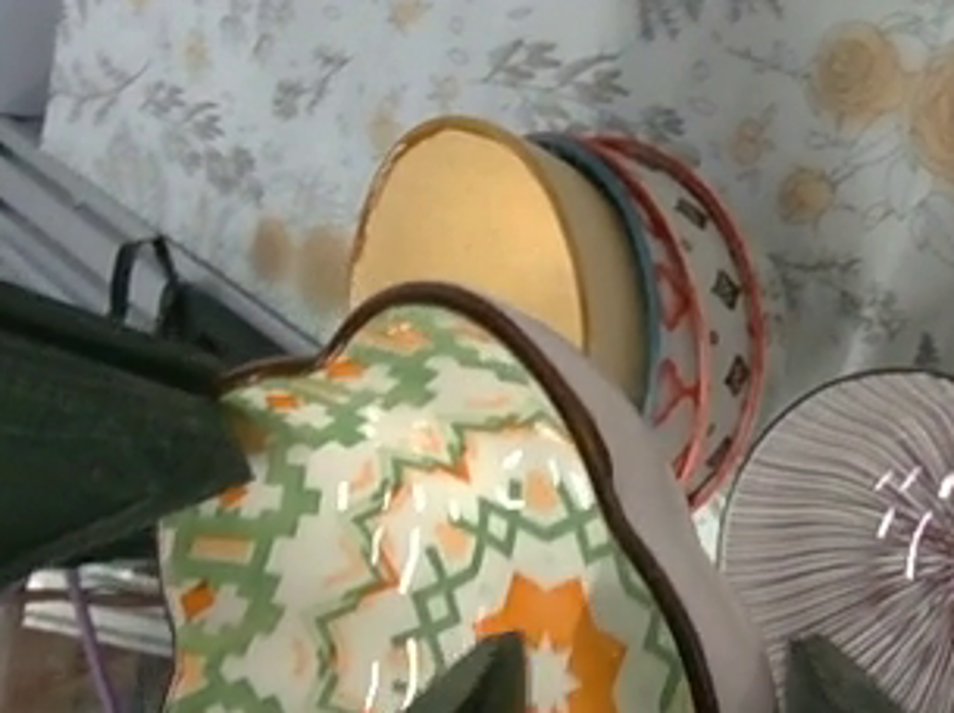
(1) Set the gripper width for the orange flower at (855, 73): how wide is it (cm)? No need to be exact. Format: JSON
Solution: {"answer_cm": 3}
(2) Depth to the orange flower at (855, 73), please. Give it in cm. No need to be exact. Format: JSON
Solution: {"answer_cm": 36}
